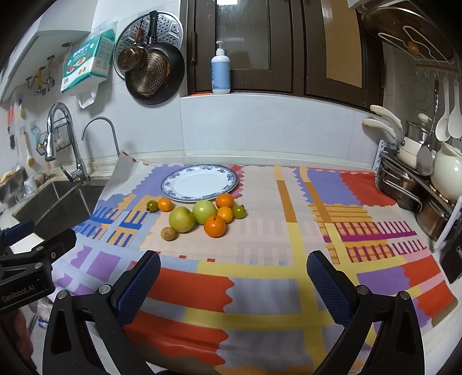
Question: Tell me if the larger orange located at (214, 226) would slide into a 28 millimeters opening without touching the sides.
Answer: no

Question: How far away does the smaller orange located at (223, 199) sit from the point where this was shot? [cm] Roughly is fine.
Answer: approx. 37 centimeters

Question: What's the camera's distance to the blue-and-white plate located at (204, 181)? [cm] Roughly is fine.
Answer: approx. 51 centimeters

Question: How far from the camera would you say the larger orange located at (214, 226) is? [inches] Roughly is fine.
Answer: approx. 12 inches

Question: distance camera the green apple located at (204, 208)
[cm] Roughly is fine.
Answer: approx. 34 centimeters

